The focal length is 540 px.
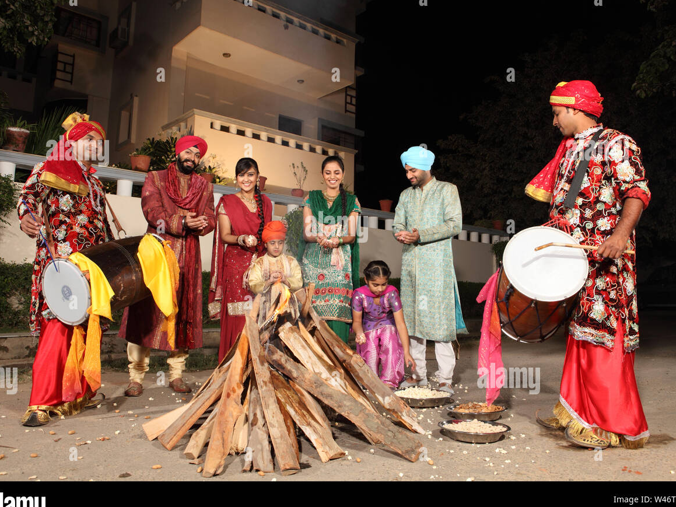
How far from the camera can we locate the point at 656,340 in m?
9.10

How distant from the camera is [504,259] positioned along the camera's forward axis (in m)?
3.36

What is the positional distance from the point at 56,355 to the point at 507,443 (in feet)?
10.4

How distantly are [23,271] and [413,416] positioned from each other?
5.24 m

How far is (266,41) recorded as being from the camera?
46.7 ft

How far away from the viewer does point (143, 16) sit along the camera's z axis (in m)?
15.7

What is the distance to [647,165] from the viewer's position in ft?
43.1

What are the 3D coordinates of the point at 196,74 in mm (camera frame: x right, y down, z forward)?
(-3758, -4733, 14381)

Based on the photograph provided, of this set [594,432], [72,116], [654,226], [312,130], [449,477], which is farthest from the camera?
[312,130]

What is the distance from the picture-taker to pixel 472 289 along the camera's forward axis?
11.4 metres

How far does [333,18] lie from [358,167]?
467cm

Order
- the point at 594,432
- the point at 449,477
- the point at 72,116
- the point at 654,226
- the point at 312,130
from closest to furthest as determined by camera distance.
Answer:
1. the point at 449,477
2. the point at 594,432
3. the point at 72,116
4. the point at 654,226
5. the point at 312,130

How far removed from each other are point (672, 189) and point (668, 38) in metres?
6.00

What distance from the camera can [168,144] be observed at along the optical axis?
38.5 feet

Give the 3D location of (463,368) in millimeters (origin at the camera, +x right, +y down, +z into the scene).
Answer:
(1509, 1383, 6529)

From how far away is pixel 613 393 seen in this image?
3.30 metres

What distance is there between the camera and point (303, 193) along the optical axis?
485 inches

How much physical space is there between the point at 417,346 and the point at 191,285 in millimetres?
2185

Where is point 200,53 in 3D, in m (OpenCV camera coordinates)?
(-3.62, -5.25, 14.28)

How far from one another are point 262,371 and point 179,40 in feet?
41.3

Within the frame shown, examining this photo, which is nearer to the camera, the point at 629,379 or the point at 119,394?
the point at 629,379

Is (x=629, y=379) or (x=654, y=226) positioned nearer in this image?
(x=629, y=379)

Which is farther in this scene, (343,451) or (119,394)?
(119,394)
